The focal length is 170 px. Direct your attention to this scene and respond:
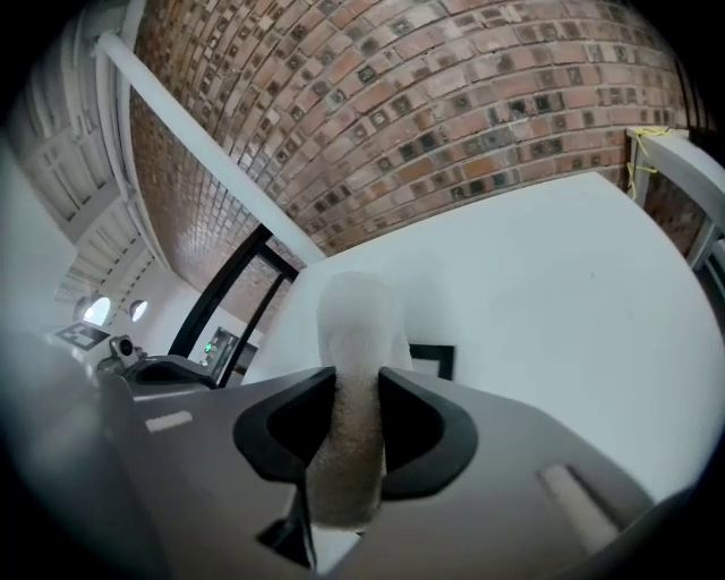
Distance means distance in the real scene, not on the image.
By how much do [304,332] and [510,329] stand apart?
0.343 metres

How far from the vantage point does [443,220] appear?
0.283 meters

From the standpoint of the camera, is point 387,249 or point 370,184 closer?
point 387,249

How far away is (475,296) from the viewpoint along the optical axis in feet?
0.566

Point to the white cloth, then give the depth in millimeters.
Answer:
[357, 330], 107 millimeters

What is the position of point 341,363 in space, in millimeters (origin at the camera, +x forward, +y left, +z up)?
(99, 13, -48)

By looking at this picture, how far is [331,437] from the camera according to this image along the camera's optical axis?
0.277 feet

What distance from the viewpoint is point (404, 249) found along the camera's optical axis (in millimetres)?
302

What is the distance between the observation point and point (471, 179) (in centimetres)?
40.2

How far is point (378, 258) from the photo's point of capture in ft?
1.106

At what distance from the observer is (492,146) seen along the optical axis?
0.308 metres

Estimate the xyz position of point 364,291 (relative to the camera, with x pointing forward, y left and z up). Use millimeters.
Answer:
(123, -1, -5)

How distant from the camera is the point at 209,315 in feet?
1.637

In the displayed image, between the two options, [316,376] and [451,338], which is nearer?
[316,376]

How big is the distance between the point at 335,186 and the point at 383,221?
0.727ft

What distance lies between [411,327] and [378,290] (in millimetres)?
104

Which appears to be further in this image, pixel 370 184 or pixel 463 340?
pixel 370 184

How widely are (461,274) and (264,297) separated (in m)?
0.764
